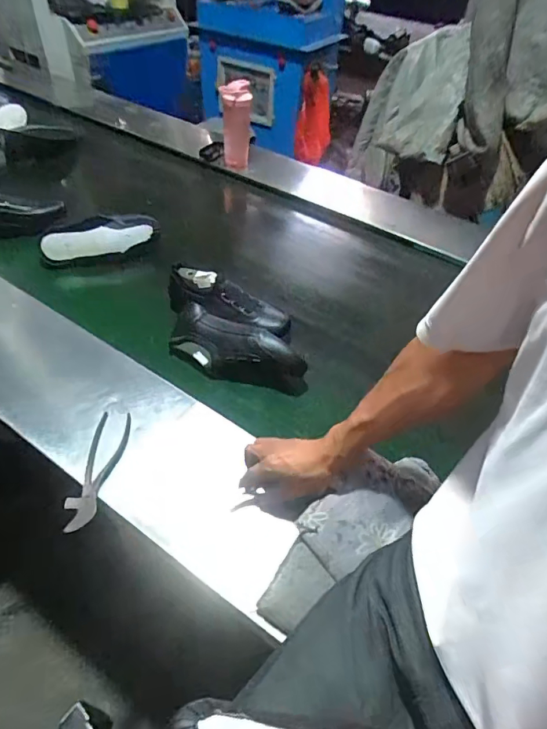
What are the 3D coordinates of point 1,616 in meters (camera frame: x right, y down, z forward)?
(-0.715, 0.662, 1.174)

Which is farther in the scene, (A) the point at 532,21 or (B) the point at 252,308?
(A) the point at 532,21

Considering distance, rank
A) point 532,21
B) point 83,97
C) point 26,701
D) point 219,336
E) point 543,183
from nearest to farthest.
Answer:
point 543,183 < point 219,336 < point 26,701 < point 532,21 < point 83,97

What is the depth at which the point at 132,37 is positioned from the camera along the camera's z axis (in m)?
2.276

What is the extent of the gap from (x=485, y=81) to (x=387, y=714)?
162.6 centimetres

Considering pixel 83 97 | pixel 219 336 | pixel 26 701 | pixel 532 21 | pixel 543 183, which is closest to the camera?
pixel 543 183

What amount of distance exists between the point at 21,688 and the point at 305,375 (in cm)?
109.9

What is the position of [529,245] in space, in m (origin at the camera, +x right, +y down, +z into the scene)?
(0.164, -0.076, 0.287)

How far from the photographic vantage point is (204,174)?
59.22 inches

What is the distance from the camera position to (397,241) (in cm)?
122.3

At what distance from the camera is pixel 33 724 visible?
1110mm

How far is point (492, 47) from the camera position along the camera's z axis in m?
1.337

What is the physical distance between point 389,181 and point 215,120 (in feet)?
3.383

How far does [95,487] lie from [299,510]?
298mm

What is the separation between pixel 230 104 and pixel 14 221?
0.722 meters

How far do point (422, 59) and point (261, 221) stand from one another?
2.843 feet

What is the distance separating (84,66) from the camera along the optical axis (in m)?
2.062

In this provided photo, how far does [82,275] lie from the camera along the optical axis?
1104mm

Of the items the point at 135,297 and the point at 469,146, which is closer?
the point at 135,297

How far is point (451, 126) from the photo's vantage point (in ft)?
4.801

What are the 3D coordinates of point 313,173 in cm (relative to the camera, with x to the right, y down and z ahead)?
(13.8, -66.4, 155.4)

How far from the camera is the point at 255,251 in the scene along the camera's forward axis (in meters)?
1.284

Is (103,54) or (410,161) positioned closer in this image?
(410,161)
